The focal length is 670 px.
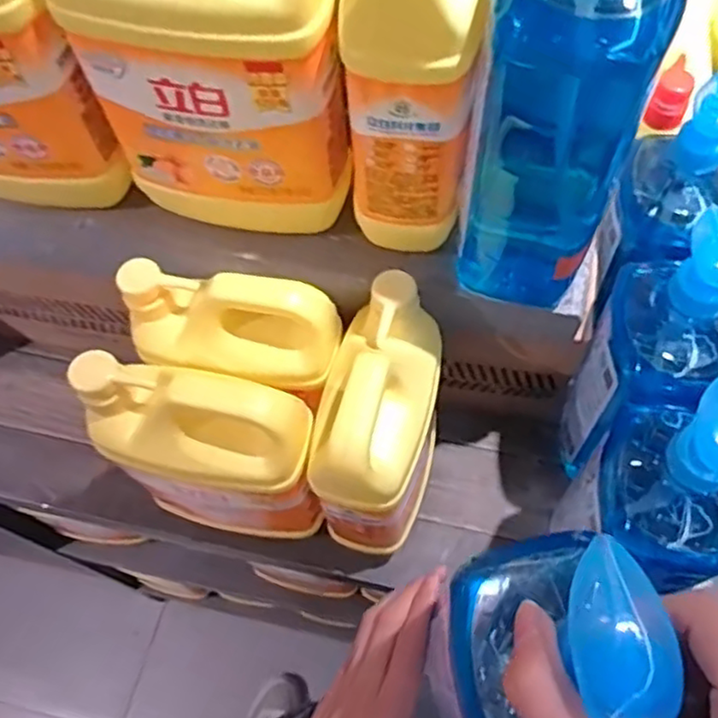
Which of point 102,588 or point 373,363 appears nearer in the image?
point 373,363

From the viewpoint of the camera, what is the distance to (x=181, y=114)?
15.81 inches

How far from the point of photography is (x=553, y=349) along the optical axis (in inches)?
19.83

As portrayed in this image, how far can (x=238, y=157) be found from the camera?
1.376 ft

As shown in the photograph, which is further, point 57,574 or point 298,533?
point 57,574

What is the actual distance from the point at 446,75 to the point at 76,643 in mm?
1507

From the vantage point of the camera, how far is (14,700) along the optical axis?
1.468m

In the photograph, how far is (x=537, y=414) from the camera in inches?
24.38

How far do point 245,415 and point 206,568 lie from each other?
0.706 meters

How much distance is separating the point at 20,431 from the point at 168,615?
0.868m

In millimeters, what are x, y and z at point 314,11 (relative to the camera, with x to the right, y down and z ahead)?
(-22, -174, 350)

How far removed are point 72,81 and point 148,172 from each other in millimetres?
64

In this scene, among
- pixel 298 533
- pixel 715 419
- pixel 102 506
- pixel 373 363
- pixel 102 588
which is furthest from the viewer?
pixel 102 588

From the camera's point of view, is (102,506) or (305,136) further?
(102,506)

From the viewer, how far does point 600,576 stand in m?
0.201

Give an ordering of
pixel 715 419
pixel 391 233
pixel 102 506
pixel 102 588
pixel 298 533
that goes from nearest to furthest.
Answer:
pixel 715 419 < pixel 391 233 < pixel 298 533 < pixel 102 506 < pixel 102 588

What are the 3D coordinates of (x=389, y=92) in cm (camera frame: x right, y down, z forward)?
(1.6, -13.6, 35.4)

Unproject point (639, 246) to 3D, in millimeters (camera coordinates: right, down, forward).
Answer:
(214, -85, 505)

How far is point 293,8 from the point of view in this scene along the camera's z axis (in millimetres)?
339

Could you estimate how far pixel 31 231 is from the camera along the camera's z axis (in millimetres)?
530

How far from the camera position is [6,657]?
4.863 ft

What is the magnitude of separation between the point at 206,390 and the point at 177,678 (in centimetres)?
120.8

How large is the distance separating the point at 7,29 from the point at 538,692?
16.08 inches
